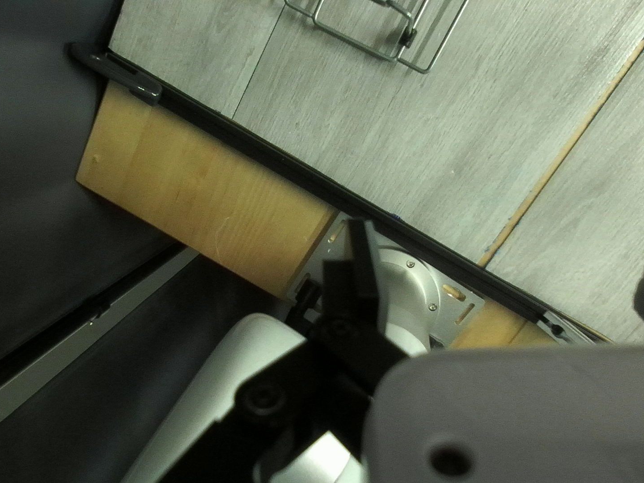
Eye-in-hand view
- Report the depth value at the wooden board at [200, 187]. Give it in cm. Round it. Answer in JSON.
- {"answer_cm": 55}
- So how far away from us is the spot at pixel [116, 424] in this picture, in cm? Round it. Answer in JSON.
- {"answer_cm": 57}
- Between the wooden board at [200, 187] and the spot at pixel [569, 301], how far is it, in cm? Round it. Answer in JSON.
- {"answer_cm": 42}
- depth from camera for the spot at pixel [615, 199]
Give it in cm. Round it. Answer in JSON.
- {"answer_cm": 48}
